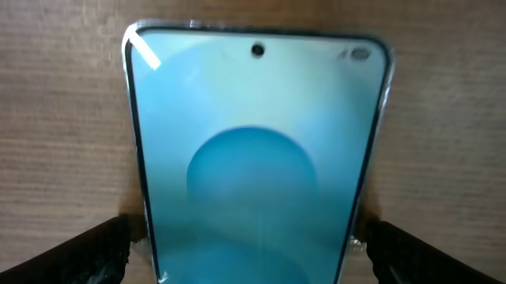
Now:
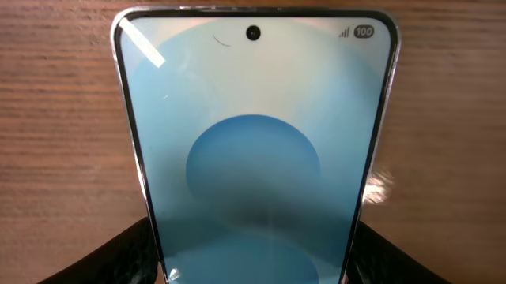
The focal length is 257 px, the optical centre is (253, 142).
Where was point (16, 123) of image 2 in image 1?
[14, 174]
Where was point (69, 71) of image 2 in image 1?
[72, 131]
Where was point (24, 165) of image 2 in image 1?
[18, 212]
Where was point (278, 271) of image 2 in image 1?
out of view
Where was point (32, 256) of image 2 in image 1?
out of view
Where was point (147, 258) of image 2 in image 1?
on the gripper
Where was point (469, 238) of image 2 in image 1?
out of view
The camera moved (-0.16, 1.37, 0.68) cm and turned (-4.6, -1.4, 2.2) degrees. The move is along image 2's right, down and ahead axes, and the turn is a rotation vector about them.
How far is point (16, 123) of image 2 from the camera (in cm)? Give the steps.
Same point in image 1: (14, 174)
Lens distortion: small
Corrected for the turn = (14, 174) rotated by (4.6, 1.4, -2.2) degrees = (28, 161)
Disparity in y = 161 - 123 = 38 px
Pixels from centre = 161 - 142 = 19 px
Depth = (focal length × move down - pixels from centre × move ahead) / disparity = (257 × 1.37 - 19 × 0.68) / 38 = (352.09 - 12.92) / 38 = 339.17 / 38 = 8.9 cm
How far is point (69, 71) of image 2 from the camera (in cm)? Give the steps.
Same point in image 1: (72, 131)
Lens distortion: small
Corrected for the turn = (72, 131) rotated by (4.6, 1.4, -2.2) degrees = (80, 117)
Disparity in y = 117 - 71 = 46 px
Pixels from centre = 117 - 142 = -25 px
Depth = (focal length × move down - pixels from centre × move ahead) / disparity = (257 × 1.37 - (-25) × 0.68) / 46 = (352.09 - (-17)) / 46 = 369.09 / 46 = 8.0 cm
